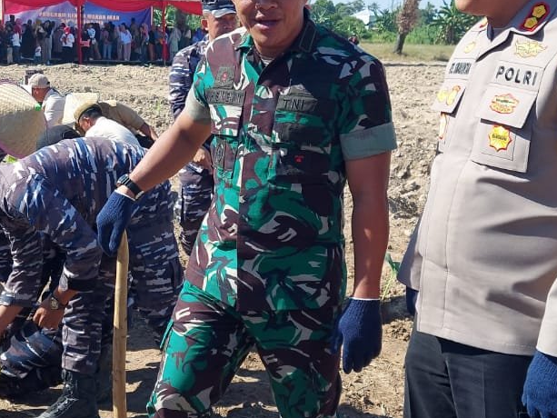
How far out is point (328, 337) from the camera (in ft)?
8.99

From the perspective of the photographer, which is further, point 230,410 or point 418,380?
point 230,410

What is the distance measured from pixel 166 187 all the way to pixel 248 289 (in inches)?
73.1

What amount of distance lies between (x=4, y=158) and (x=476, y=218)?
11.8 feet

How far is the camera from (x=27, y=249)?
4006 mm

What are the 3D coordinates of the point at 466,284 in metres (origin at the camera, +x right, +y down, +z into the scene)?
(0.47, 0.19, 2.33)

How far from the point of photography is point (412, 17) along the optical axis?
40337mm

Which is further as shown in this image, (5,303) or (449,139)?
(5,303)

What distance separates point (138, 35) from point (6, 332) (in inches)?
1128

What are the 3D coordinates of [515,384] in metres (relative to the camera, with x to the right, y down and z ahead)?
(0.58, 0.43, 2.27)

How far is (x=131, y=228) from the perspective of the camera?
4253 mm

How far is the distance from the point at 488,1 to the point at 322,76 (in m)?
0.53

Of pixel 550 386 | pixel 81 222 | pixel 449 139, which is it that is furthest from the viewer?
pixel 81 222

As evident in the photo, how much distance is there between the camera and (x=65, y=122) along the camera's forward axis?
529 centimetres

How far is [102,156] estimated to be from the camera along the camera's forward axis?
417cm

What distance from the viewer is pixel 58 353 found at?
15.1 ft

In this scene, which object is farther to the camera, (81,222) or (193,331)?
(81,222)

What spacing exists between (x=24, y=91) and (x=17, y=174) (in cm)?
106

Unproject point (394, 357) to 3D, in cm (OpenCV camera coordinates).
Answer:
(68, 87, 539)

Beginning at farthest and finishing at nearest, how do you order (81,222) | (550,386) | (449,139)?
(81,222)
(449,139)
(550,386)

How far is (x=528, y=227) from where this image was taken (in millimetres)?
2236

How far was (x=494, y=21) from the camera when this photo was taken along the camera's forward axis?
2.40 metres

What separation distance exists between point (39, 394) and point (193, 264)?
7.30ft
